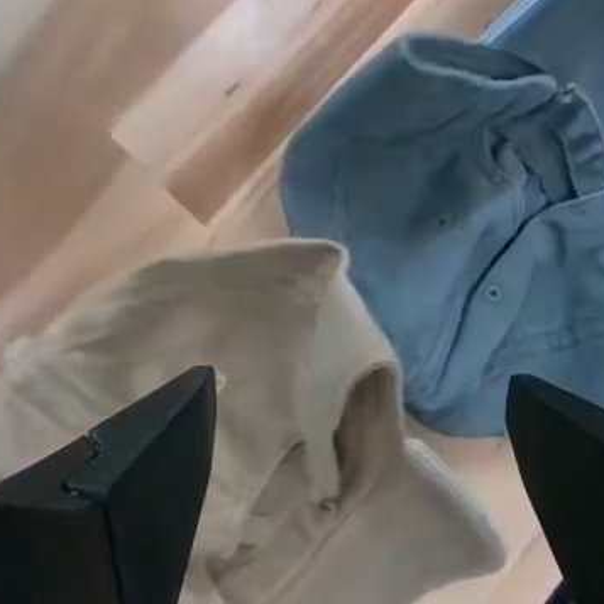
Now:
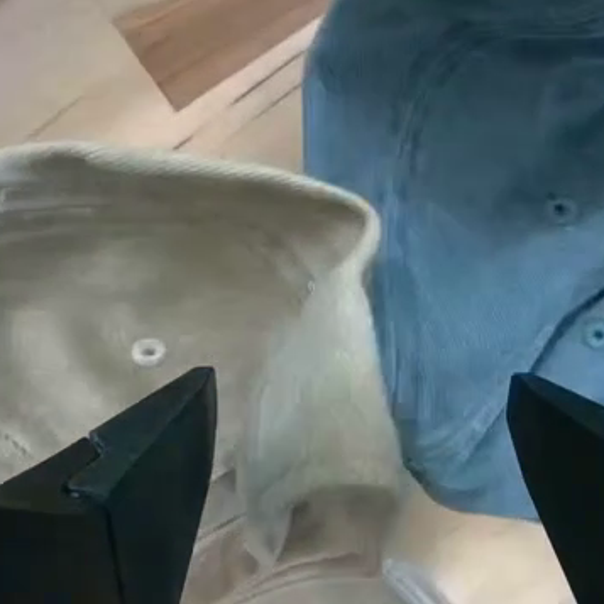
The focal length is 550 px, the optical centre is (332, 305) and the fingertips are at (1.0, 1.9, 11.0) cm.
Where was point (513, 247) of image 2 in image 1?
[420, 250]
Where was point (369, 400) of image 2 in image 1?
[371, 351]
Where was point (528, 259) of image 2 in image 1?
[433, 255]
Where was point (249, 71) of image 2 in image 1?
[242, 191]
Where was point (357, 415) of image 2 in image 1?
[365, 365]
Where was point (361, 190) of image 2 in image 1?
[329, 238]
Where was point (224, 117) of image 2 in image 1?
[232, 221]
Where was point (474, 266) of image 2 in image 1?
[403, 268]
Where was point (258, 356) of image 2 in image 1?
[287, 364]
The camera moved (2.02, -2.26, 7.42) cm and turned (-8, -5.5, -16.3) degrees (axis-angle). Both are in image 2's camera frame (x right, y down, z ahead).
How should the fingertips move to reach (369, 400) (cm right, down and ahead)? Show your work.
Same point in image 1: (371, 351)
Lens distortion: small
With the camera's turn undone = (371, 351) rotated by (8, 5.5, 16.3) degrees = (420, 292)
Parallax in y = 292 - 400 = -108 px
Pixels from centre = 292 - 305 = -13 px
Depth = (focal length × move down - pixels from centre × move ahead) / parallax = (550 × (-2.26) - (-13) × 7.42) / (-108) = (-1243 - (-96.46)) / (-108) = -1146.54 / (-108) = 10.6 cm
Right of the camera = (x - centre x) × depth / focal length = (369 - 332) × 10.6 / 550 = 0.7 cm
Down from the camera = (y - centre y) × depth / focal length = (400 - 305) × 10.6 / 550 = 1.8 cm
From the fingertips = (right, down, depth) - fingertips = (0.7, 1.8, 10.6) - (1.0, 1.9, 11.0) = (-0.3, -0.1, -0.4) cm
Would closing now pinch that exact spot? yes
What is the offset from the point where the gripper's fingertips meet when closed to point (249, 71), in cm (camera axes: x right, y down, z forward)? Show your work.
Same point in image 1: (242, 191)
Lens distortion: small
With the camera's turn undone = (242, 191) rotated by (8, 5.5, 16.3) degrees = (340, 96)
Parallax in x = 340 - 249 = 91 px
Pixels from centre = 340 - 332 = 8 px
Depth = (focal length × move right - pixels from centre × move ahead) / parallax = (550 × 2.02 - 8 × 7.42) / 91 = (1111 - 59.36) / 91 = 1051.64 / 91 = 11.6 cm
Right of the camera = (x - centre x) × depth / focal length = (249 - 332) × 11.6 / 550 = -1.8 cm
Down from the camera = (y - centre y) × depth / focal length = (71 - 305) × 11.6 / 550 = -4.9 cm
From the fingertips = (right, down, depth) - fingertips = (-1.8, -4.9, 11.6) - (1.0, 1.9, 11.0) = (-2.8, -6.8, 0.6) cm
Would closing now pinch that exact spot? no
